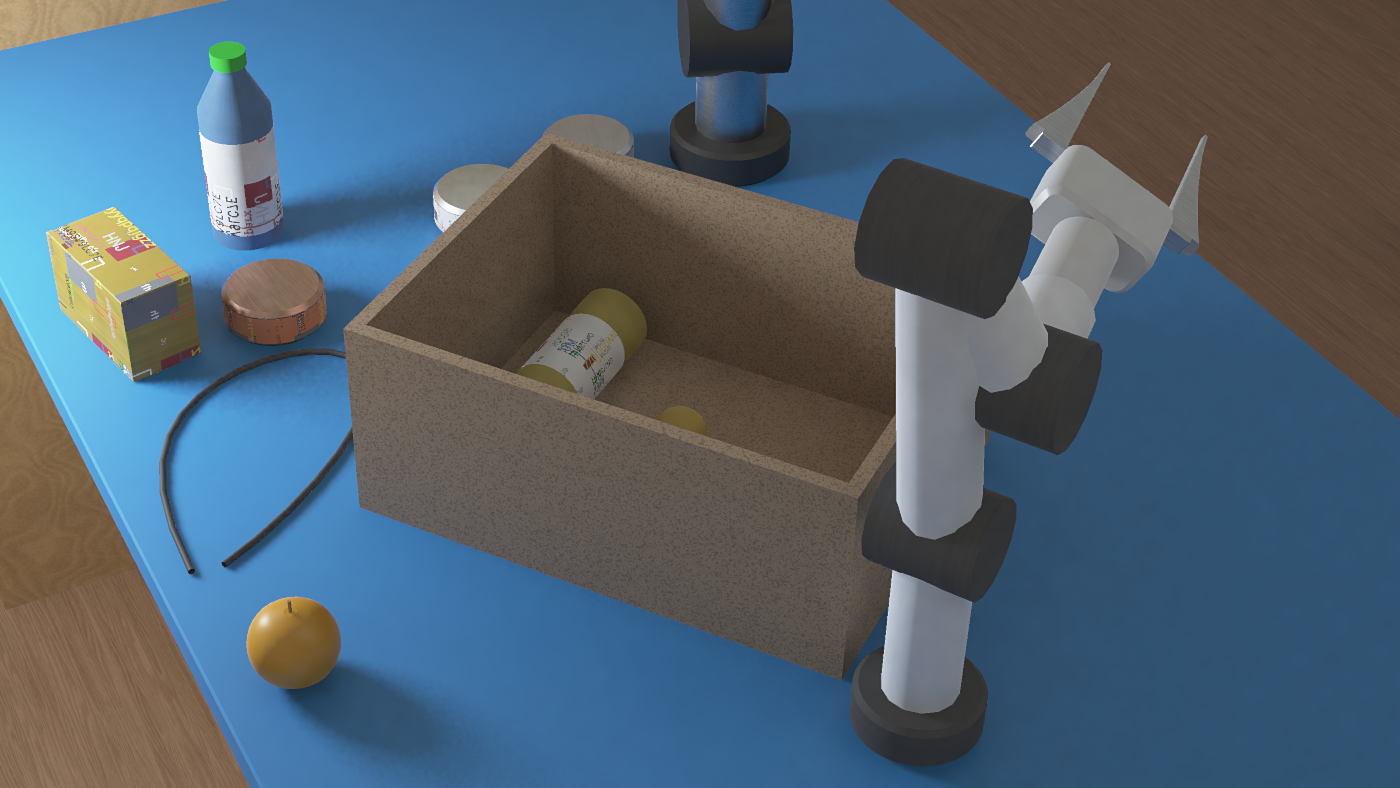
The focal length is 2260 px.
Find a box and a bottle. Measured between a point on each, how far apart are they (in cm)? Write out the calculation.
Box: at (124, 293), depth ~ 179.9 cm
Bottle: at (239, 154), depth ~ 192.8 cm
Offset across the image ~ 14.0 cm
Depth offset = 192.8 - 179.9 = 12.9 cm
Straight-line distance = sqrt(offset across the image**2 + depth offset**2) = sqrt(14.0**2 + 12.9**2) = 19.0 cm
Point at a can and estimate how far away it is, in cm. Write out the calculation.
Pixel: (274, 302)
Opposite edges: (223, 307), (325, 297)
Size in the image = sqrt((325 - 223)**2 + (307 - 297)**2) = 102 px
Physical size ~ 8.3 cm
Depth = focal length * physical size / size in the image = 2260 * 8.3 / 102 = 183.9 cm
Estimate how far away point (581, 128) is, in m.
2.10
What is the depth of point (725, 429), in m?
1.81
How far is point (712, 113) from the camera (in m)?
2.07
